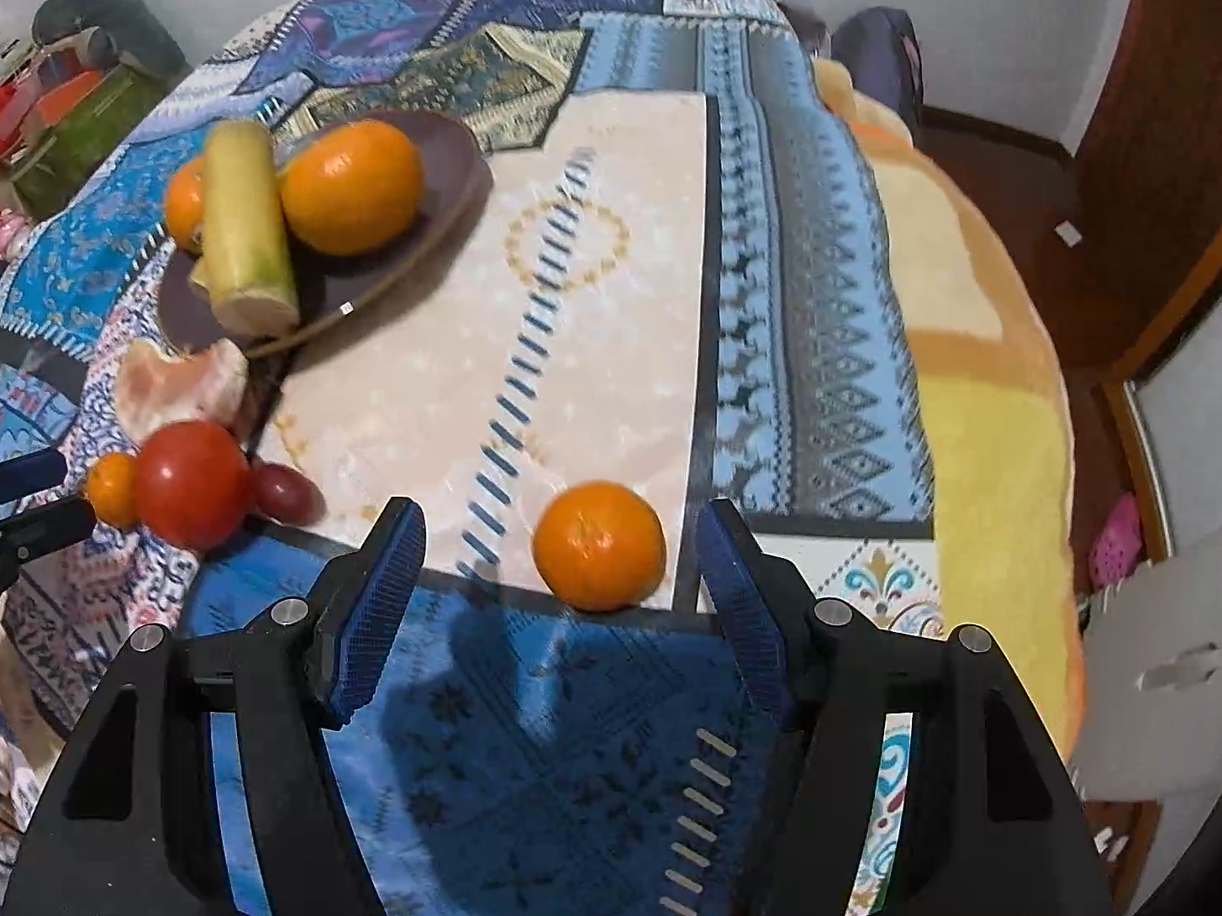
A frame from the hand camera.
What would you say the width of the small orange near <597, 544> is?
=> 3.6 centimeters
Which one's further back, the red tomato near <192, 472> or the plate near <336, 286>?
=> The plate
What's the 3D distance the red tomato near <192, 472> to the small orange near <597, 544>?
=> 13.1 centimeters
